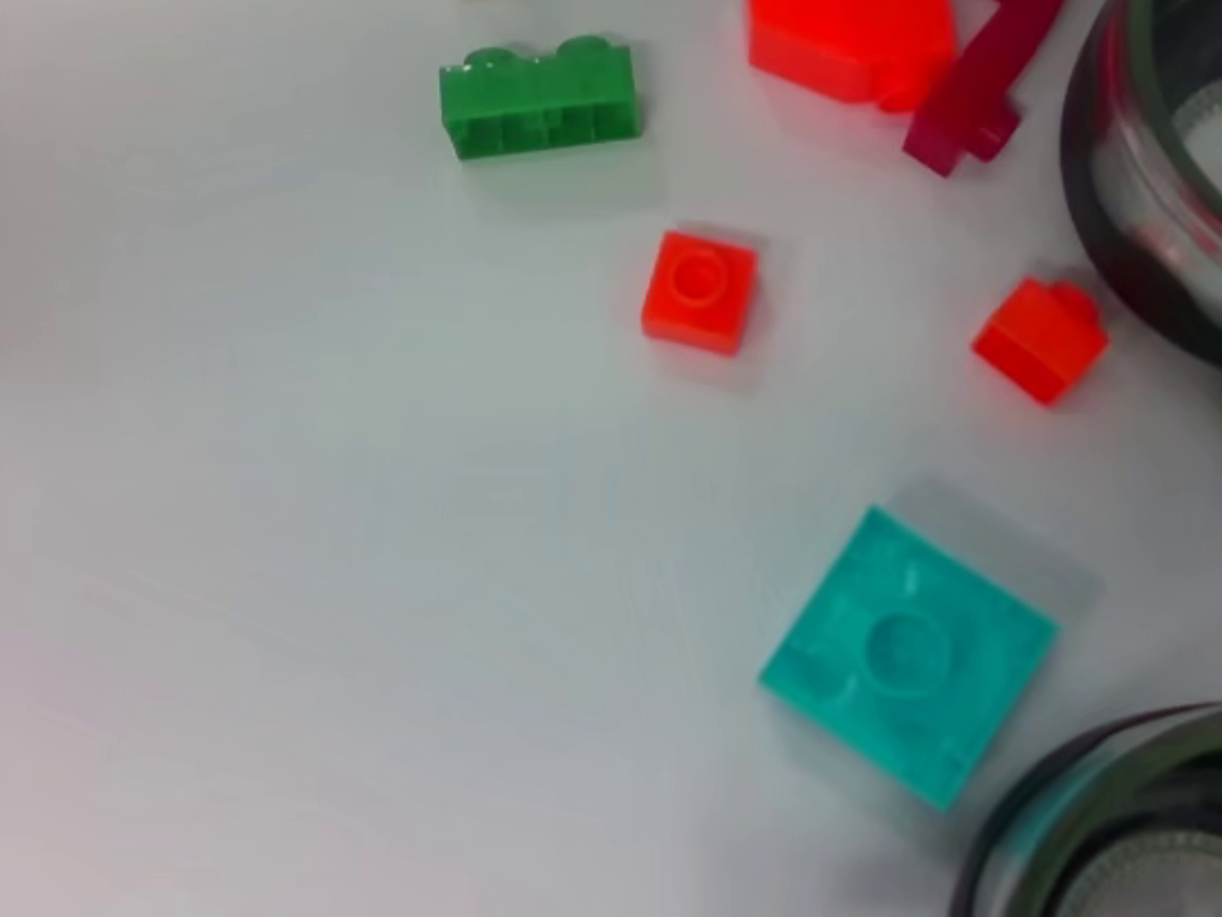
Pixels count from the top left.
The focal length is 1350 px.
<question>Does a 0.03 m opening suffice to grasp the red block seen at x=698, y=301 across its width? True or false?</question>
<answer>True</answer>
